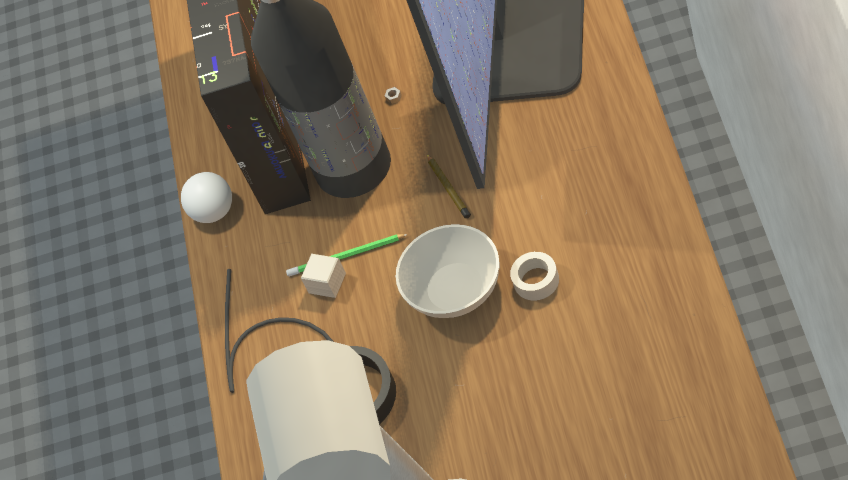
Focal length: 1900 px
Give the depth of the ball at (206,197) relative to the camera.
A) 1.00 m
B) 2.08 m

B

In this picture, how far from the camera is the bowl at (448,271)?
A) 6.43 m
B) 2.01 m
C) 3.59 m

B

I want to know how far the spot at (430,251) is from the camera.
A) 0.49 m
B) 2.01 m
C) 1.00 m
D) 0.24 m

B

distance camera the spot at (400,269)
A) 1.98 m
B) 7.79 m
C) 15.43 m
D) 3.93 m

A

